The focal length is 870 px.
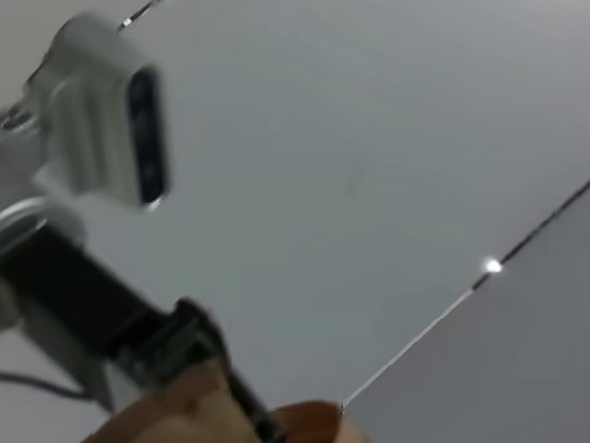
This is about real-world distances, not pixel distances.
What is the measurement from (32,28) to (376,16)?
31.6 cm

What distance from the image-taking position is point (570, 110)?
922 mm

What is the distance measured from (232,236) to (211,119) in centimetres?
11.4

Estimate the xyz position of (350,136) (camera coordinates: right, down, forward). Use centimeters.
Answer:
(5.4, -8.3, 85.1)

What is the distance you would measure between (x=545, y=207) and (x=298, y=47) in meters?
0.328

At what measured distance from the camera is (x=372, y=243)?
885mm

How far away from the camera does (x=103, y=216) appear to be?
0.788 meters

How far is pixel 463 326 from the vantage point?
912mm

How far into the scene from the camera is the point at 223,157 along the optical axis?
0.813 metres

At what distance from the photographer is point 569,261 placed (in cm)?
88.0

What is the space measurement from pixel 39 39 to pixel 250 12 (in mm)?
187

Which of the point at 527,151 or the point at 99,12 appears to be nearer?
the point at 99,12

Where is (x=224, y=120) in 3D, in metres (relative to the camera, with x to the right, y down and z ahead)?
(-0.065, -0.093, 0.806)

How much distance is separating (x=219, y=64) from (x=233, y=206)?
13.3 cm

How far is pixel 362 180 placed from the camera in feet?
2.838

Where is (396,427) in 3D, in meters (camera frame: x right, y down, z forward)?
(0.101, 0.205, 0.876)

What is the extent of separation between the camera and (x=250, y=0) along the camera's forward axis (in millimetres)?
791

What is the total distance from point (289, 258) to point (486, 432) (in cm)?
24.4

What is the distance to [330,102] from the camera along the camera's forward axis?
836mm
